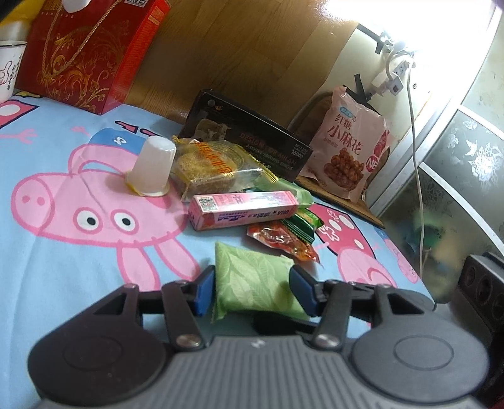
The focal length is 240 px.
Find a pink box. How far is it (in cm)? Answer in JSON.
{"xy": [226, 209], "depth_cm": 20.1}
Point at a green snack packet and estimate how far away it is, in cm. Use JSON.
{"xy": [251, 280], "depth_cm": 14.7}
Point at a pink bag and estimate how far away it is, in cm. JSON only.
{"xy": [349, 144], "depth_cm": 49.2}
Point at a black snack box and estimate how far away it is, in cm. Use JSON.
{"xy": [214, 118], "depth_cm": 31.7}
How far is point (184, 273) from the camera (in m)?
0.154
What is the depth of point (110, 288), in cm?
11.2
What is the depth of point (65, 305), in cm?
8.6
